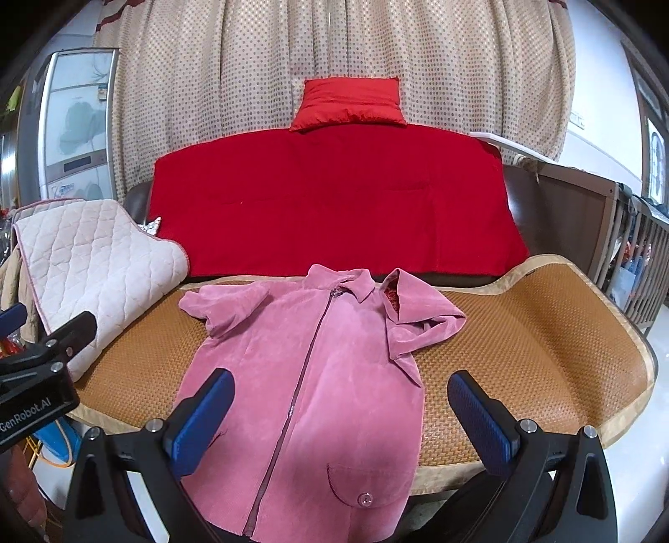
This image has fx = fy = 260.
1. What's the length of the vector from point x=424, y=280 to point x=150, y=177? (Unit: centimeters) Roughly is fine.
146 cm
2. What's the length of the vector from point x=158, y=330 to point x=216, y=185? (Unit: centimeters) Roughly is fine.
58 cm
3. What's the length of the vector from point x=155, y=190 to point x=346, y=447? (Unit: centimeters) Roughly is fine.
119 cm
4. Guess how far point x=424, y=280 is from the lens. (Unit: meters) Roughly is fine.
0.74 m
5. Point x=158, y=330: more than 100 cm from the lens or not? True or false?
false
